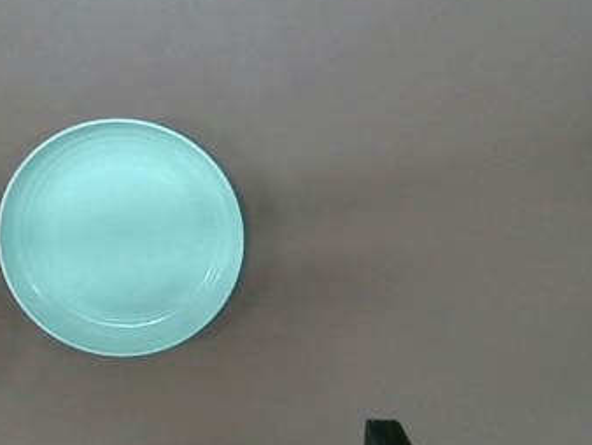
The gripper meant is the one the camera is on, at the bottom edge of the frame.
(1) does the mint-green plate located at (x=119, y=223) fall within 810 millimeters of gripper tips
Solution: Yep
